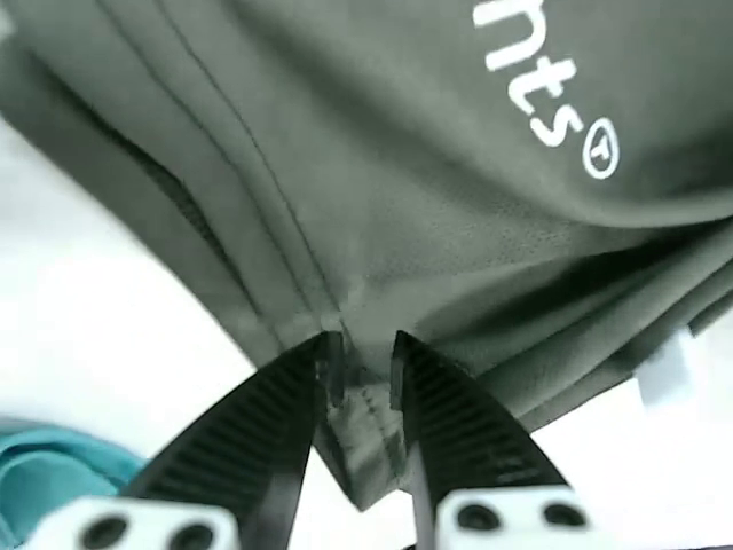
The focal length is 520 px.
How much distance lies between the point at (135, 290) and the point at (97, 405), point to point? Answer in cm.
5.0 centimetres.

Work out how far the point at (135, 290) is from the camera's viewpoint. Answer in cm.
13.7 centimetres.

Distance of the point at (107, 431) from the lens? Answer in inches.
6.7 inches.

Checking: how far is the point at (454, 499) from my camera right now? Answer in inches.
3.0 inches.

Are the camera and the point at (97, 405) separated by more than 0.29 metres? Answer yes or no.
No.

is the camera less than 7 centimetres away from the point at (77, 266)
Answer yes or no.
No.

